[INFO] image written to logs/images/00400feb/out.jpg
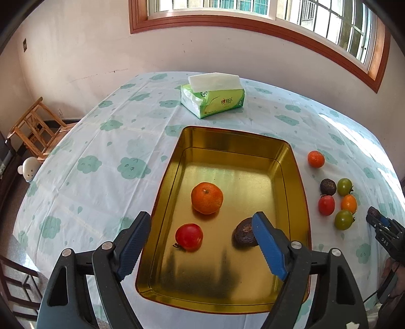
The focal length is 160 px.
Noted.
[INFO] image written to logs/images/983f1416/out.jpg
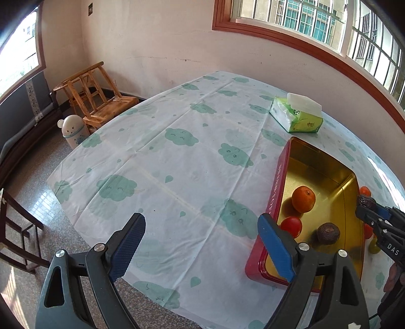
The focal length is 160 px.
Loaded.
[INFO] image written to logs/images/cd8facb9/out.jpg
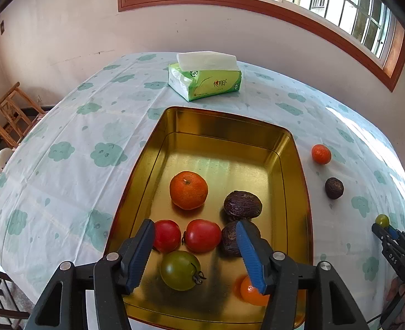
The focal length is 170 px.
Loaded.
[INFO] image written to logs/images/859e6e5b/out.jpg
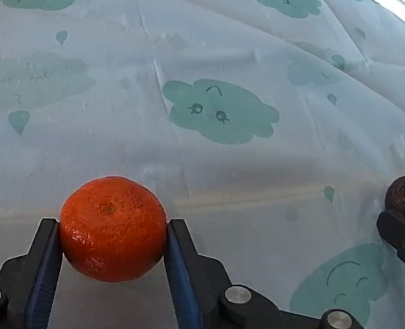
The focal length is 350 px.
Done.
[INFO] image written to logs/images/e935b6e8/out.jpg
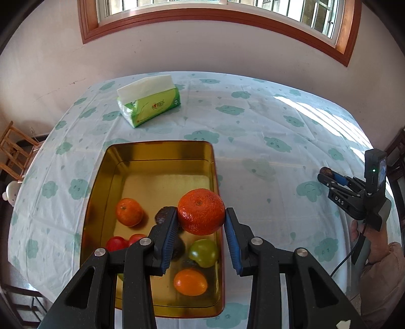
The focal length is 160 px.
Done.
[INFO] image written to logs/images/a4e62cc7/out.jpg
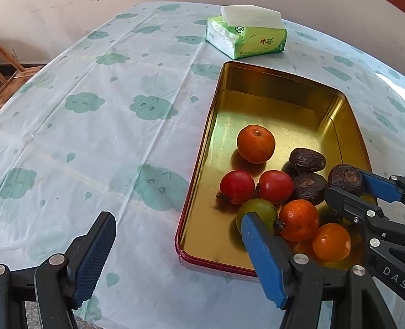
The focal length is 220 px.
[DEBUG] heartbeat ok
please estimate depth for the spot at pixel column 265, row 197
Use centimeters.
Around 19.1 cm.
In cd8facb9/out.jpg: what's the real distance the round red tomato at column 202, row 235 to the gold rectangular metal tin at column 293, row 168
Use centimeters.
Close to 13.8 cm.
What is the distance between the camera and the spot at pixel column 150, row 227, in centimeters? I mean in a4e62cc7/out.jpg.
Its depth is about 18.7 cm.
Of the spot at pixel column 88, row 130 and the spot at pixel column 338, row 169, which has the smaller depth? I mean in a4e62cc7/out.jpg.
I'd say the spot at pixel column 338, row 169.
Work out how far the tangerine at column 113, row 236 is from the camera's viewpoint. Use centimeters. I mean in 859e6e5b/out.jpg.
Roughly 10.4 cm from the viewpoint.
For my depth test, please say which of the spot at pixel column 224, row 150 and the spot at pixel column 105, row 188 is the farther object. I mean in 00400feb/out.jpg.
Farther: the spot at pixel column 224, row 150
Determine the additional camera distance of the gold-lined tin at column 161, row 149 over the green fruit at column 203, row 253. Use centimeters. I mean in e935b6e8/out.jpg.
The gold-lined tin at column 161, row 149 is farther by 8.3 cm.
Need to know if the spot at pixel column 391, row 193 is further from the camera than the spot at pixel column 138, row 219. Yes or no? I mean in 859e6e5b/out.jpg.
yes
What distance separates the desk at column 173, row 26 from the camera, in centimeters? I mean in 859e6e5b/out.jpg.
It's about 21.2 cm away.
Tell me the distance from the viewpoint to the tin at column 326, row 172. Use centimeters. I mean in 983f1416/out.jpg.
About 24.6 cm.
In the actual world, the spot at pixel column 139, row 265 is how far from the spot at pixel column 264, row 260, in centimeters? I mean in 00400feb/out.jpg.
I'd say 14.7 cm.
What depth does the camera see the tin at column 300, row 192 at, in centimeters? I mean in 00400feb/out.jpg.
I'd say 17.3 cm.
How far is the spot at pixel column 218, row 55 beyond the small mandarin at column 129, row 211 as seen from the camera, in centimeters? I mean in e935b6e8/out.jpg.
42.4 cm behind.
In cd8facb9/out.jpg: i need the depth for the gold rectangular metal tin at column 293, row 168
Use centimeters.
Roughly 19.2 cm from the viewpoint.
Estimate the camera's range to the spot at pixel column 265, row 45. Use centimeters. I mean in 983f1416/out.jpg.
57.7 cm, roughly.
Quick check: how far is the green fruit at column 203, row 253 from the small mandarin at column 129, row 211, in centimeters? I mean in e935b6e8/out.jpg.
10.9 cm or so.
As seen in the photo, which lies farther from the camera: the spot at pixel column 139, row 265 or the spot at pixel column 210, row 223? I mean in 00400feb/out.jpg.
I think the spot at pixel column 210, row 223.
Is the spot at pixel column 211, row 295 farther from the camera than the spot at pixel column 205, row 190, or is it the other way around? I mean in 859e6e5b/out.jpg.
The spot at pixel column 205, row 190 is further.
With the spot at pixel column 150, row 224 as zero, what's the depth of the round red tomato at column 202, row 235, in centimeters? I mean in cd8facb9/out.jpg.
4.7 cm more distance.
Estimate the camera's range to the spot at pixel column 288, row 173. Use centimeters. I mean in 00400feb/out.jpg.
Approximately 22.1 cm.
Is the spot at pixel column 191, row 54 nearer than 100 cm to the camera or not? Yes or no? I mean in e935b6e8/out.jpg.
yes
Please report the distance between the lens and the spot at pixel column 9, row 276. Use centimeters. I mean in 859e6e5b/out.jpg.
Maybe 7.7 cm.
